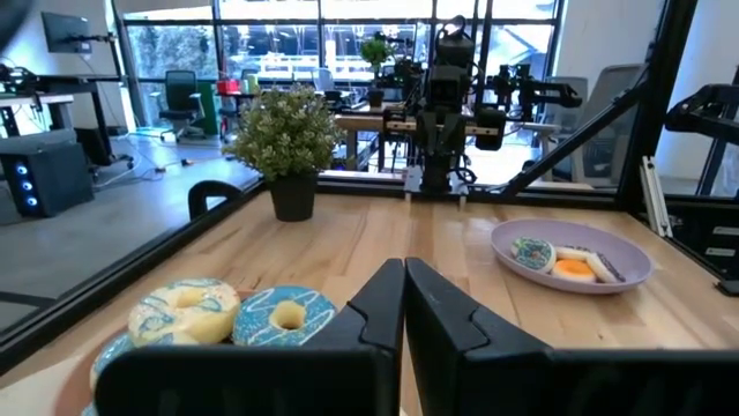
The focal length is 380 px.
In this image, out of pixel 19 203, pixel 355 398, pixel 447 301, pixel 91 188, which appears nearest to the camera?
pixel 355 398

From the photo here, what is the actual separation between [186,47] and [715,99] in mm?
4818

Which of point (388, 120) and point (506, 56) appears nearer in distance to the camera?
point (388, 120)

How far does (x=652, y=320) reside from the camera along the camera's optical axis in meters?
0.390

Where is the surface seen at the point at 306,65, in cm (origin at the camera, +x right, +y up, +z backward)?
(-70.7, 158.3, -400.7)

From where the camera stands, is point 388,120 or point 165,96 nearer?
point 388,120

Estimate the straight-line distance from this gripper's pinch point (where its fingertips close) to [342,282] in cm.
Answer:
35.7

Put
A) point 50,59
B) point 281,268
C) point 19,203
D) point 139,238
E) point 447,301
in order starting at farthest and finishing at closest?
point 50,59
point 19,203
point 139,238
point 281,268
point 447,301

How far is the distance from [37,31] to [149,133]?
4.508ft

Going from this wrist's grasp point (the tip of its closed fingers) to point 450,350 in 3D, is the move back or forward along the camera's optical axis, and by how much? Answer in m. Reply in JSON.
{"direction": "back", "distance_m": 0.046}

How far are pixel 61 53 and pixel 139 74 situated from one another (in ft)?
2.793

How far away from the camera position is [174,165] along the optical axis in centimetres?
398.0

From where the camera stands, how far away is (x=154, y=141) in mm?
4677

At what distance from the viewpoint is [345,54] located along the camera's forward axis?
3.903 m

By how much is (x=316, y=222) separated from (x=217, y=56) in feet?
14.097

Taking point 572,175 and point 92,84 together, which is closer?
point 572,175

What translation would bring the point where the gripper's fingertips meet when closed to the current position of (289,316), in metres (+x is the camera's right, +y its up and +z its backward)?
(-0.075, -0.061, -0.181)

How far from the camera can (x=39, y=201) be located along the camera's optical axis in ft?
8.792

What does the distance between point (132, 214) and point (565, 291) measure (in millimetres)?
3150

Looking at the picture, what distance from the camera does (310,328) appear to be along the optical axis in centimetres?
27.7

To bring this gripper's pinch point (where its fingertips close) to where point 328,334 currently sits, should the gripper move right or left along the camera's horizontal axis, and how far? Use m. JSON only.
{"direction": "left", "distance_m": 0.018}

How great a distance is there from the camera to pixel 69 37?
3598 millimetres

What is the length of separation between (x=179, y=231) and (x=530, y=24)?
4208 millimetres

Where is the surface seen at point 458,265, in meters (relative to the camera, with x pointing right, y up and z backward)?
(0.116, -0.070, -0.499)

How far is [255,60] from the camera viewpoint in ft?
13.505

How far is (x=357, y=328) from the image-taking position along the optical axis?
65 millimetres

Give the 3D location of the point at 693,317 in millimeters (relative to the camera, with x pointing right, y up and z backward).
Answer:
(345, -112, -397)
